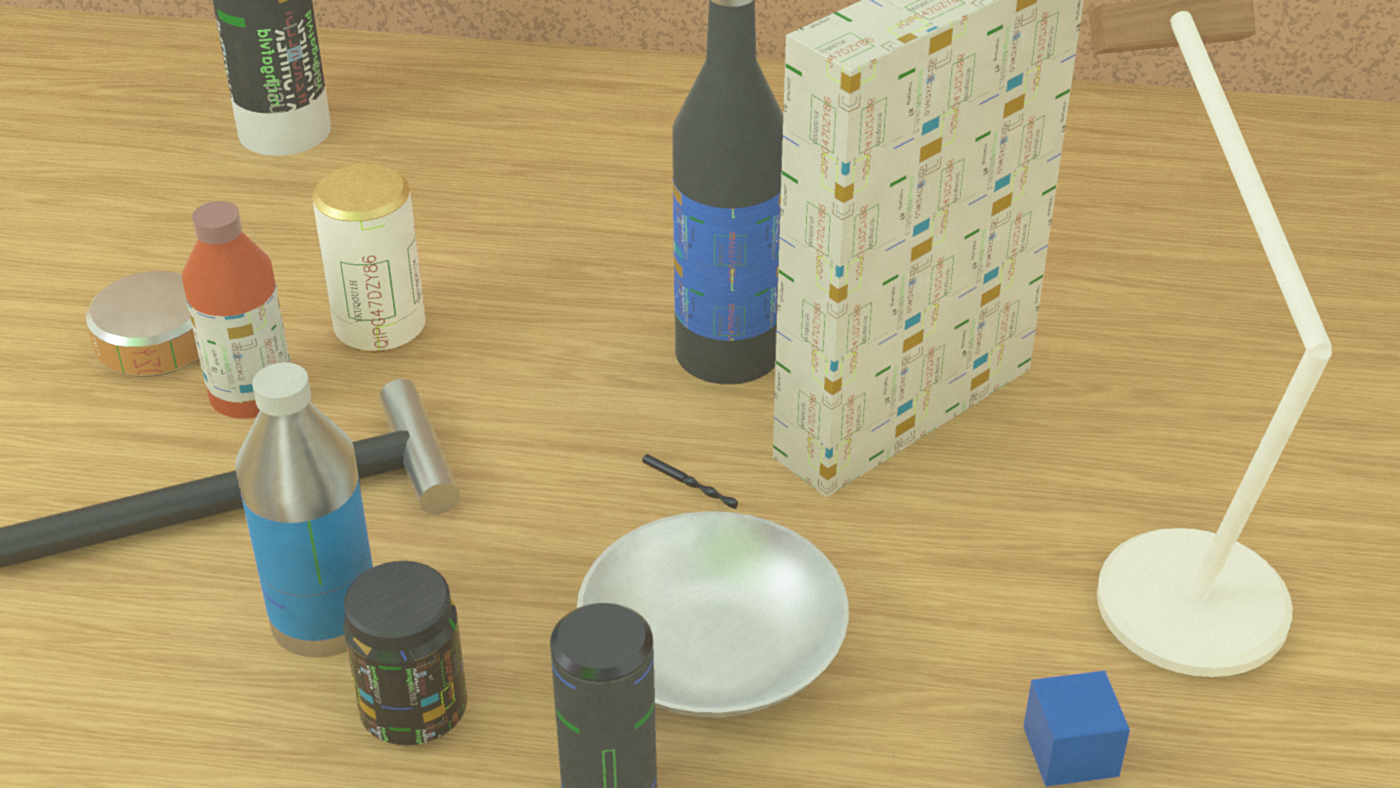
Estimate the true distance between the hammer near (223, 493) and the box near (912, 218). (in m) Number only.
0.47
Determine whether pixel (997, 375) is located at a distance greater than 3 meters from the camera.
No
Can you measure the bottle near (302, 513) to pixel (997, 375)? (in m) Number only.
0.50
Tell me the distance between pixel (931, 564) and pixel (886, 438). (in m) Number only.
0.10
Depth reading at the box near (912, 218)? (in m) Number only.
1.15
